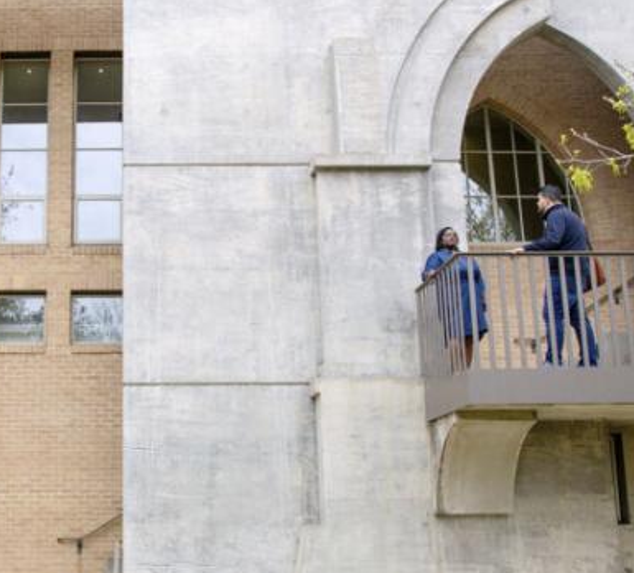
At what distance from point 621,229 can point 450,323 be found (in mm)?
4964

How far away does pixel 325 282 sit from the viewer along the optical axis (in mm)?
10534

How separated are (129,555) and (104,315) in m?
3.98

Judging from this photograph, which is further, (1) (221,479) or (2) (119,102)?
(2) (119,102)

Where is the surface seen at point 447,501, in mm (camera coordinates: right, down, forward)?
(1376, 2281, 9837)

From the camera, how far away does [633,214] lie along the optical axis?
13397 millimetres

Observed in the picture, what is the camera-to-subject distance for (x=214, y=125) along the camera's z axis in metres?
11.0

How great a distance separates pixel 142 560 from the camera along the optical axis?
9.69 metres

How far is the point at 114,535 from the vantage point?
11.7 m

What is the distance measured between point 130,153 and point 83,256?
2.50m

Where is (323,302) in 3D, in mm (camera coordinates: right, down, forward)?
(70, 179, 10476)

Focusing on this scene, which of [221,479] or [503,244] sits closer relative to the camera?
[221,479]

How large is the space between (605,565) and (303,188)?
5350mm

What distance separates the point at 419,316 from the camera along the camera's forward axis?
34.2 ft

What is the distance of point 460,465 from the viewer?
975 centimetres

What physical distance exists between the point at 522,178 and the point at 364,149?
3854mm

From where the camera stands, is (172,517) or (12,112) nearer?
(172,517)

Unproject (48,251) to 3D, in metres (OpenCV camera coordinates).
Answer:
(-3.74, -0.50, 12.69)

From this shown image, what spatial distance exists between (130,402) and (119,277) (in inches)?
117

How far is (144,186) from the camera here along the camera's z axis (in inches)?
423

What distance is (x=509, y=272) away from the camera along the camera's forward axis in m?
12.8
